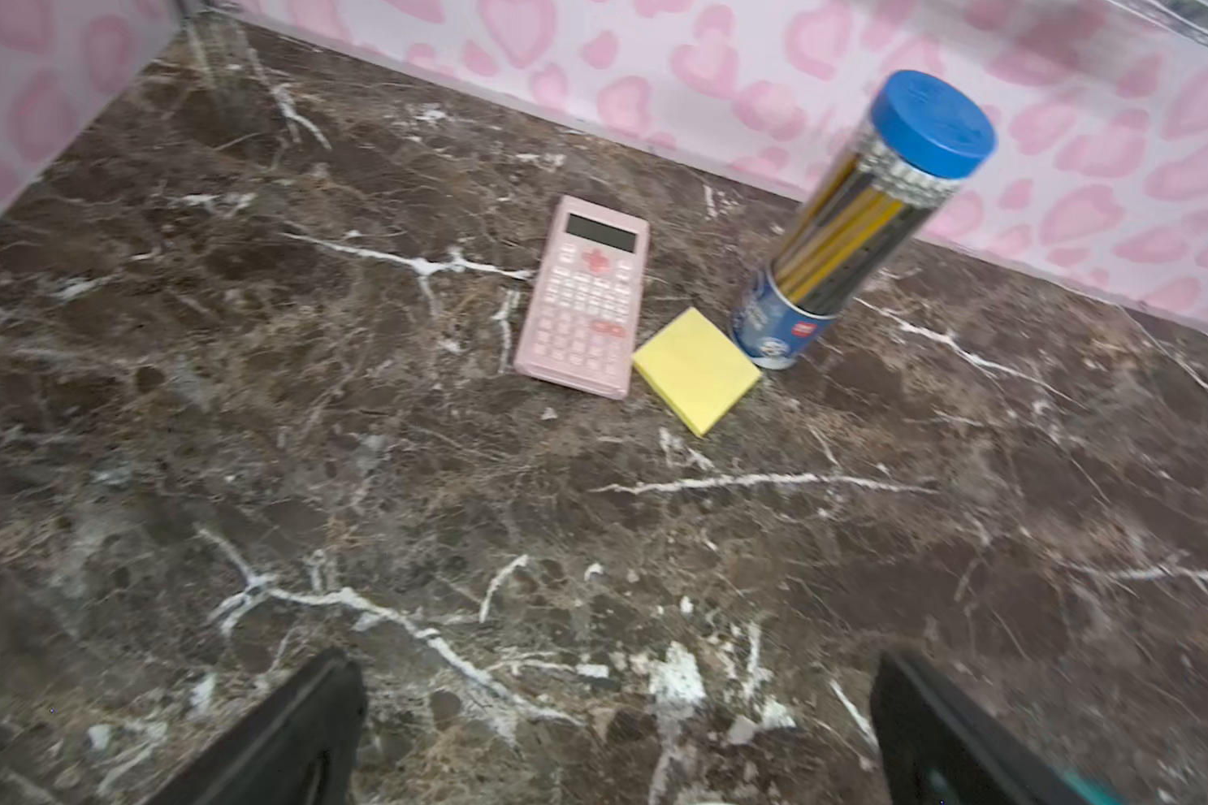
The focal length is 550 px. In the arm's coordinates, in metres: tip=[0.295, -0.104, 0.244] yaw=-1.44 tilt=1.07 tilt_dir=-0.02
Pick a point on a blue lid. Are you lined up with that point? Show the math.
Blue lid: pixel (936, 127)
Spot straight below the gripper: (497, 728)
Error right in the picture: about 0.177 m
Error up in the picture: about 0.243 m
Picture right, in the arm's axes = (cos(yaw), sin(yaw)) = (cos(-1.44), sin(-1.44)) = (0.130, -0.991)
Picture up, in the arm's axes = (-sin(yaw), cos(yaw)) = (0.991, 0.130)
Move = error right * picture right + error up * picture up = 0.177 * (0.130, -0.991) + 0.243 * (0.991, 0.130) = (0.264, -0.144) m
Goal = tip + move = (0.295, -0.104) + (0.264, -0.144) = (0.559, -0.248) m
Distance to move = sqrt(0.264^2 + (-0.144)^2) = 0.301 m
Lined up (within 0.02 m)? 0.301 >= 0.02, so no
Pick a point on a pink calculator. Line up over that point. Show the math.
Pink calculator: pixel (583, 313)
Spot straight below the gripper: (497, 728)
Error right in the picture: about 0.031 m
Error up in the picture: about 0.244 m
Picture right, in the arm's axes = (cos(yaw), sin(yaw)) = (cos(-1.44), sin(-1.44)) = (0.130, -0.991)
Picture up, in the arm's axes = (-sin(yaw), cos(yaw)) = (0.991, 0.130)
Move = error right * picture right + error up * picture up = 0.031 * (0.130, -0.991) + 0.244 * (0.991, 0.130) = (0.246, 0.001) m
Goal = tip + move = (0.295, -0.104) + (0.246, 0.001) = (0.541, -0.103) m
Distance to move = sqrt(0.246^2 + 0.001^2) = 0.246 m
Lined up already (within 0.02 m)? 0.246 >= 0.02, so no
